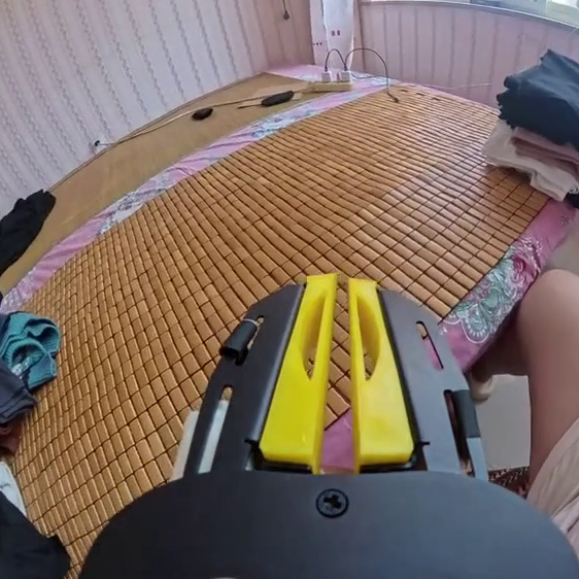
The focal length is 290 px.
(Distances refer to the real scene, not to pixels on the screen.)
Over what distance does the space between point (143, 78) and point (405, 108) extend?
5.614 feet

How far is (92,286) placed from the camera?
30.44 inches

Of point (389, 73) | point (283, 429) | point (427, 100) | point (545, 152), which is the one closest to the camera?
point (283, 429)

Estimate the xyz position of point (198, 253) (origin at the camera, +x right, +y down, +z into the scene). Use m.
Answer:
(-0.236, -0.088, 0.731)

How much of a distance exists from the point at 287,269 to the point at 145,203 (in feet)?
2.243

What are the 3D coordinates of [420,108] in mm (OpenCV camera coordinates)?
(517, -749, 962)

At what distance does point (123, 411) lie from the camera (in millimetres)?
518

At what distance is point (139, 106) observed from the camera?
1.627 meters

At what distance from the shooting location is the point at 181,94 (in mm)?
1718

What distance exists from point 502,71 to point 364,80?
0.840 meters

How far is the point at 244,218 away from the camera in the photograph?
0.766 meters

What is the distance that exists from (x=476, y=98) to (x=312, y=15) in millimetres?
1404

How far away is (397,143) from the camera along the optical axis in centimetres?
82.9

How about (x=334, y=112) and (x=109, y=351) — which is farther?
(x=334, y=112)

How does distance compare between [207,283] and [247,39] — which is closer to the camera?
[207,283]

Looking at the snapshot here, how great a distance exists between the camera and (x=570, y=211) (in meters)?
0.531

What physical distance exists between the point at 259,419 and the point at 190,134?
1.534 m

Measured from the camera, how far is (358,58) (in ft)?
5.832

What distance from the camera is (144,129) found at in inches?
63.17

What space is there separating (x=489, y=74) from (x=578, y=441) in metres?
1.926

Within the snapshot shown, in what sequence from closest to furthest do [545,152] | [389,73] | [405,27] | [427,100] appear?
[545,152] < [427,100] < [405,27] < [389,73]

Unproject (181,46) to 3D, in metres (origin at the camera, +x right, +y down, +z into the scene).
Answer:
(-0.819, -1.611, 1.499)

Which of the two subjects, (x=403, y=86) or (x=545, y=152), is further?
(x=403, y=86)
